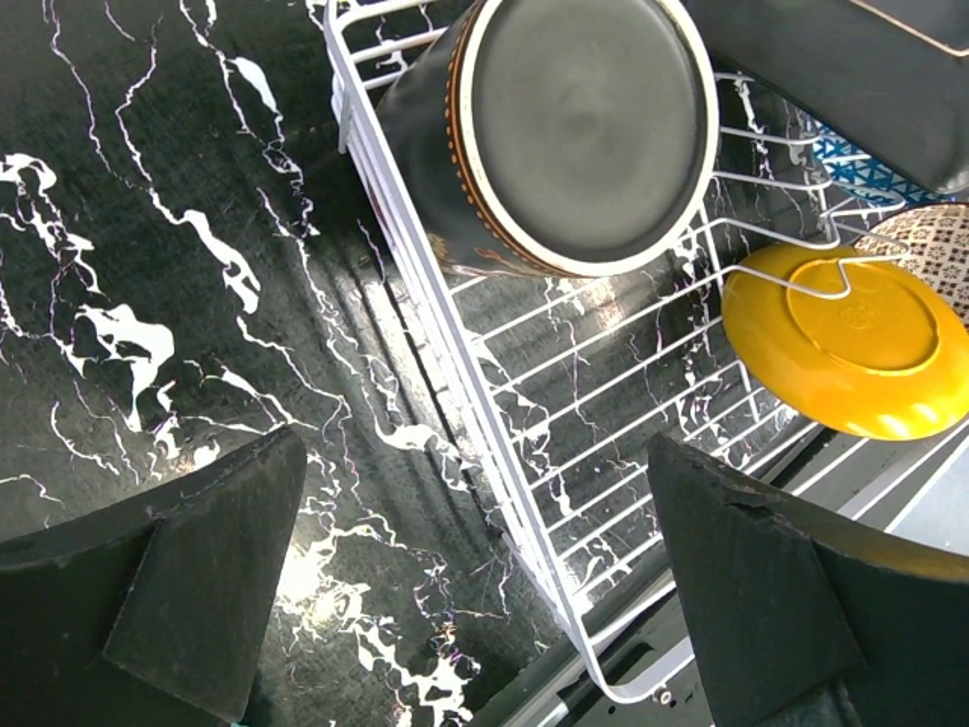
Which side is the yellow plate at column 872, row 362 on compared to the rack at column 570, row 499 in the image, right or left?

Right

For moving the rack at column 570, row 499 to the yellow plate at column 872, row 362, state the direction in the image: up or down.

Up

Is advancing the gripper 23 cm enough to take its fingertips past the yellow plate at column 872, row 362?

Yes

